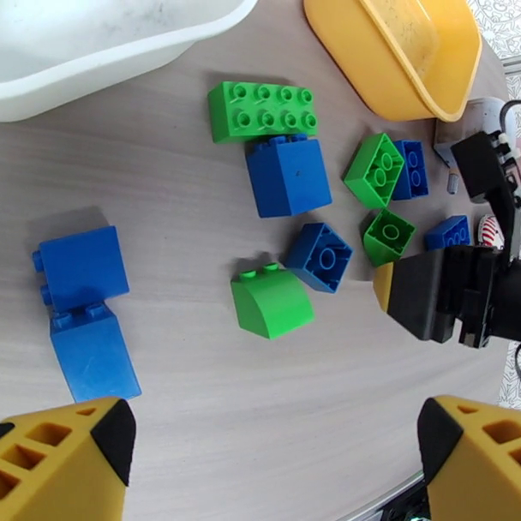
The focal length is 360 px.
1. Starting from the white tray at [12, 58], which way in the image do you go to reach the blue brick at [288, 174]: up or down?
down
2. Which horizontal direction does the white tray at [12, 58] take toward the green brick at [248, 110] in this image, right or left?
right
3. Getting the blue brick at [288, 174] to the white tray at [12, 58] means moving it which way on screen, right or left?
left
